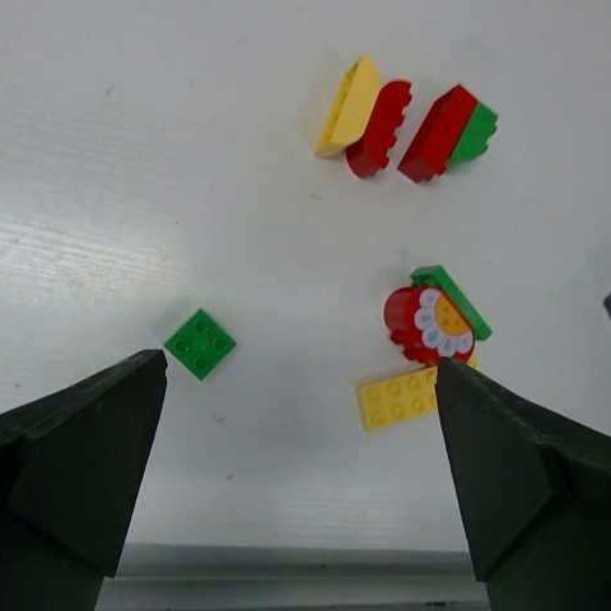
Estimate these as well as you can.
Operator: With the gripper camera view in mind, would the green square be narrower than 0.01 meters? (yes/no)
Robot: No
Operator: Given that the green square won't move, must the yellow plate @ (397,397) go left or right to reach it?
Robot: Left
